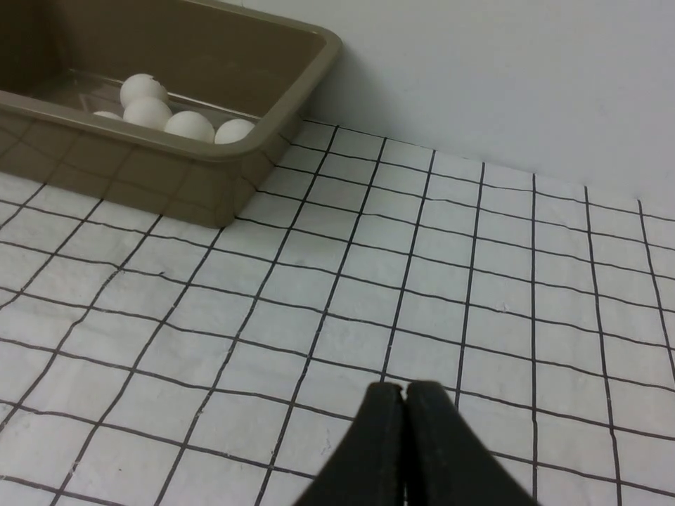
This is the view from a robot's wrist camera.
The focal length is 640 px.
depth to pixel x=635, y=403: 39.8 centimeters
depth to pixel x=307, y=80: 49.2 centimeters
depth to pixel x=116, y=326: 41.0 centimeters
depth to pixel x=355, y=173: 56.4 centimeters
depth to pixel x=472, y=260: 49.0 centimeters
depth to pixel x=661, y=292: 48.0 centimeters
